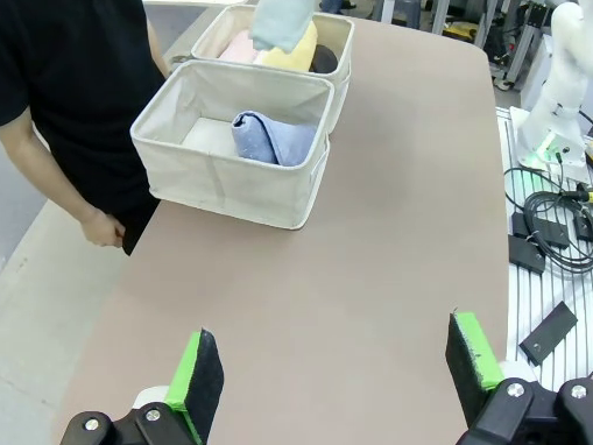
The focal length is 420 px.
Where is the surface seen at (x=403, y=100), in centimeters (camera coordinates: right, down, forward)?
(23.4, -26.4, 87.3)

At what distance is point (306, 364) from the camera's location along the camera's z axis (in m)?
0.550

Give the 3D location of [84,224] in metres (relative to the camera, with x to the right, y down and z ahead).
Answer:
(-0.452, 0.006, 0.824)

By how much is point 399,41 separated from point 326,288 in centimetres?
74.0

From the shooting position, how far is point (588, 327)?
730 millimetres

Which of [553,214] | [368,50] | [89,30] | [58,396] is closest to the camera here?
[89,30]

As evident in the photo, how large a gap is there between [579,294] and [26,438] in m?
1.752

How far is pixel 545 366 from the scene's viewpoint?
0.681m

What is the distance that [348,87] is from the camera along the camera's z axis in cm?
88.8

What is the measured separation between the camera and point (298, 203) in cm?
62.0

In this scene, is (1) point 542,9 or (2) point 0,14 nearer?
(2) point 0,14

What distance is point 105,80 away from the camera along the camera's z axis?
0.684 metres

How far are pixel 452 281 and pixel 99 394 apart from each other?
0.549 metres

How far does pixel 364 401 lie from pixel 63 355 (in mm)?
1296

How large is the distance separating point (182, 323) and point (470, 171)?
1.911ft

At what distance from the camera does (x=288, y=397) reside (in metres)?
0.522

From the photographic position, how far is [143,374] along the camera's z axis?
527 millimetres

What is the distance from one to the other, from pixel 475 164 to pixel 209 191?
50.9cm

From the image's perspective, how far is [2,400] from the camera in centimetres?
122.4

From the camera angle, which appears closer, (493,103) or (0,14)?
(0,14)

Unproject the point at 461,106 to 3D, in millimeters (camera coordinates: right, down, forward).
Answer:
(372, -258, 874)

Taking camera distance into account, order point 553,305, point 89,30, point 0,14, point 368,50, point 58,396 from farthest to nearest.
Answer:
point 58,396
point 368,50
point 553,305
point 89,30
point 0,14

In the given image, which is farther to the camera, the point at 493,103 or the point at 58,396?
the point at 58,396
